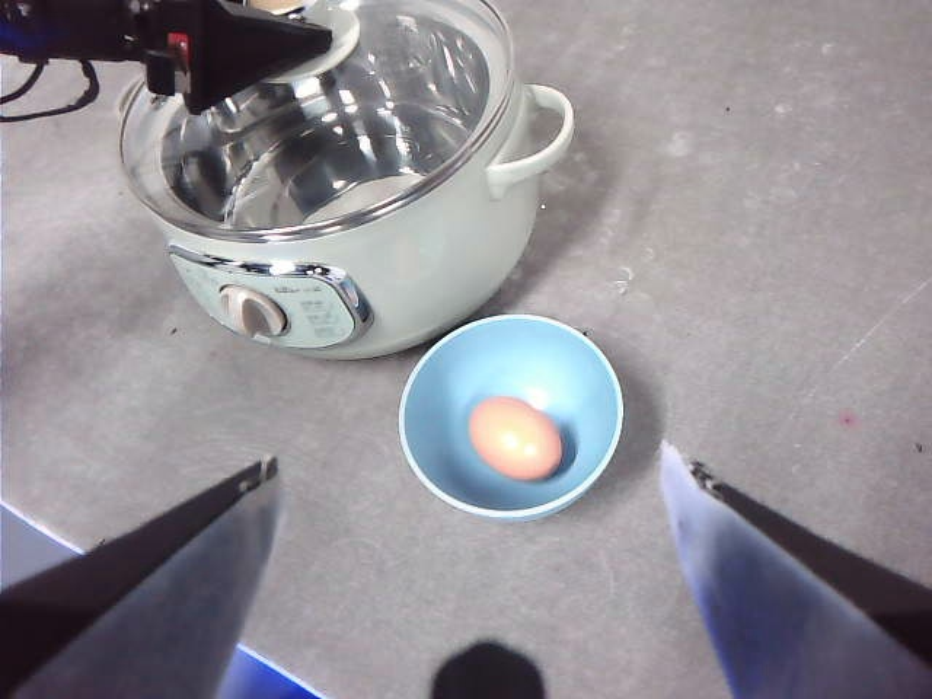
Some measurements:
Input: Sideways and up-down adjustment to point the claw at the lid?
Output: For a straight-on approach to the lid, shift the end effector 0.037 meters left and 0.065 meters up.
Input: If the gripper moves 0.51 meters in the direction it points, is it still short of the egg, or not?
Output: no
Input: Tell me the distance from the camera to the steamer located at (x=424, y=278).
Output: Relative to the camera, the steamer sits at a depth of 0.375 meters.
Input: In the left-right direction, how far is the plate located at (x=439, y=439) from the fingers?
Output: The TCP must translate sideways to align with the plate, by 0.022 meters left.
